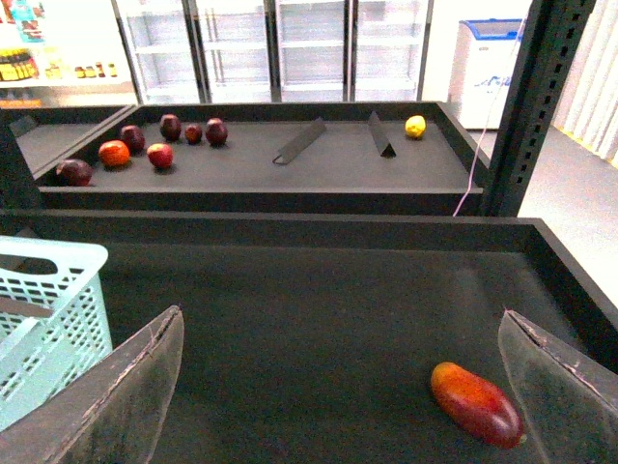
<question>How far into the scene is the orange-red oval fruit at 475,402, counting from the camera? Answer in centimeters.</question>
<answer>46.7 centimeters.</answer>
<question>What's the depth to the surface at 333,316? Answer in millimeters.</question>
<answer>659 millimeters.</answer>
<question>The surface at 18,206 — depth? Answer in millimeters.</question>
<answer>870 millimeters.</answer>
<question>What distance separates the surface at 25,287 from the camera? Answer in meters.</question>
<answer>0.554 meters.</answer>
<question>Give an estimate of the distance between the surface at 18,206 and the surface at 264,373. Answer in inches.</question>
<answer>28.5 inches.</answer>
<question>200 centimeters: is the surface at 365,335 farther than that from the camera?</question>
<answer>No.</answer>
